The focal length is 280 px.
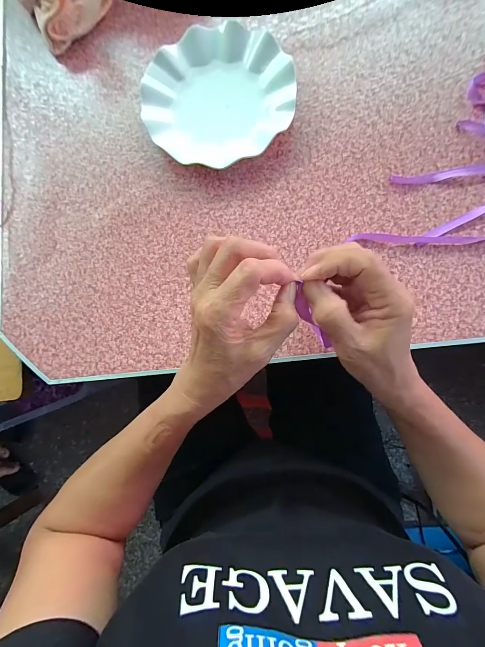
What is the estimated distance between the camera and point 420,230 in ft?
1.060

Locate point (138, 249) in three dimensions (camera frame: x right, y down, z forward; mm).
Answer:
(-128, -91, 351)

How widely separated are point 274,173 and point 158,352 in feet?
0.845

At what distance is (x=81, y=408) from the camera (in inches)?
44.79

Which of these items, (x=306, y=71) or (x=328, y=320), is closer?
(x=328, y=320)

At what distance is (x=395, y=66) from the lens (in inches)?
13.74

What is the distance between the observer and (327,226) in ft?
1.094

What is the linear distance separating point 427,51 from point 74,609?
2.183ft

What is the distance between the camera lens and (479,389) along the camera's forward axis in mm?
978

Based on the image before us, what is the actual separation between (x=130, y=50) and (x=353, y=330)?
0.471m

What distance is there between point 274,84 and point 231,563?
1.583ft

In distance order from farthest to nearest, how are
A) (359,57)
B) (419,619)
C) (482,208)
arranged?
(359,57) → (482,208) → (419,619)

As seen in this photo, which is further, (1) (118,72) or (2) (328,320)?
(1) (118,72)

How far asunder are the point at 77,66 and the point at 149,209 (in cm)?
23.5

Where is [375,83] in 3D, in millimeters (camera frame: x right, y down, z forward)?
(163, -295, 349)

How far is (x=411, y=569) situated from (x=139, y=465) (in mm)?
220

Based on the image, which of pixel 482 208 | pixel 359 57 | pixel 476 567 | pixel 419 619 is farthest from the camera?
pixel 359 57

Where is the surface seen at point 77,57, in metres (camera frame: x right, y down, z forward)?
(-0.224, -0.362, 0.386)

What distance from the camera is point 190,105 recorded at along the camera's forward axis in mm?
358

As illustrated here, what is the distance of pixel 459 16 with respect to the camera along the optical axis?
0.349 meters

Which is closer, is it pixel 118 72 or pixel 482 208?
pixel 482 208

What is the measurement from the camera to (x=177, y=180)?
1.169 feet

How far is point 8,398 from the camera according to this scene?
0.377 metres
